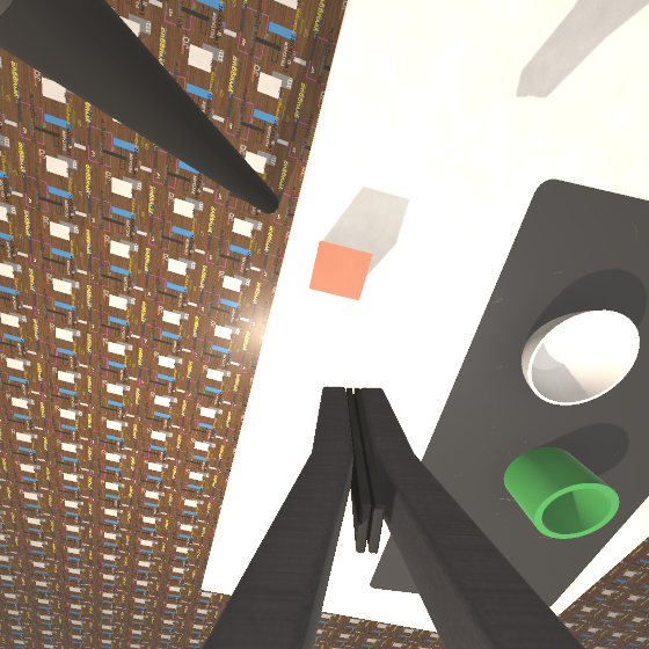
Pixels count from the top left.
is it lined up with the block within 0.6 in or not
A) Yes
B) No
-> B) No
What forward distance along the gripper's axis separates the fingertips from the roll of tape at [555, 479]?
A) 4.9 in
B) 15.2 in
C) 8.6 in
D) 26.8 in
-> A) 4.9 in
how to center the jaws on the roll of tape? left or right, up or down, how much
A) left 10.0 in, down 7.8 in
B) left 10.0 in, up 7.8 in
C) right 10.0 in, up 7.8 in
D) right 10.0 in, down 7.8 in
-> D) right 10.0 in, down 7.8 in
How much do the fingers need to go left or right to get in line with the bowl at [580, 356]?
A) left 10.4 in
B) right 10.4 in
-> B) right 10.4 in
